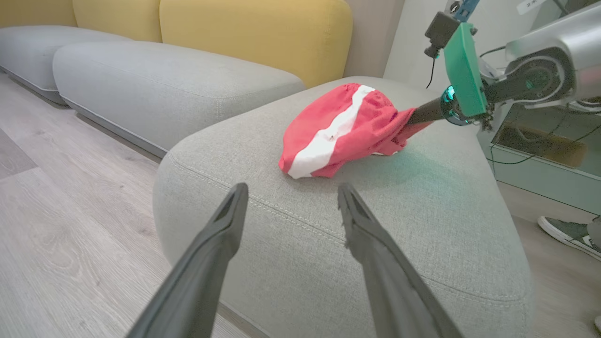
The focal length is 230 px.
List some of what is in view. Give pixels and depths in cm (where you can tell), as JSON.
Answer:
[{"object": "wooden floor", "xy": [56, 211], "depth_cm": 63.3}, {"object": "broad white band", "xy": [337, 131]}, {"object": "seat", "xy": [422, 211], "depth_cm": 28.4}]

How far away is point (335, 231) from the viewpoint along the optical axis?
26.1 cm

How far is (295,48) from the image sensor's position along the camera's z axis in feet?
3.42

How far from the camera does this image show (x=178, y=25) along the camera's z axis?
4.413 feet

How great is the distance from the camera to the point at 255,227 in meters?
0.28

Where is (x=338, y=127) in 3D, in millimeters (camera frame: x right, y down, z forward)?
(54, -45, 311)

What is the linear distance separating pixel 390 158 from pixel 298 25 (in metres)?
0.87

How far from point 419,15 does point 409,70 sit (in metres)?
0.28

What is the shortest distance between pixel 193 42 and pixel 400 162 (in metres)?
1.42

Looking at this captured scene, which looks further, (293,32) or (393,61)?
(393,61)

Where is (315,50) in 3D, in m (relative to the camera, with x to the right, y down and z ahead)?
(0.071, -0.483, 1.005)

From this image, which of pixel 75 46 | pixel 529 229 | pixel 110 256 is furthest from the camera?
pixel 75 46

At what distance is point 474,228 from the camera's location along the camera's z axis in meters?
0.27

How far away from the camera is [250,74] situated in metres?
0.84

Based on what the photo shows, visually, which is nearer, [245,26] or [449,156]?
[449,156]

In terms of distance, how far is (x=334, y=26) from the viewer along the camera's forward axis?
3.213ft

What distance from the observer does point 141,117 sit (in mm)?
794

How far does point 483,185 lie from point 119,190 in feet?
3.18
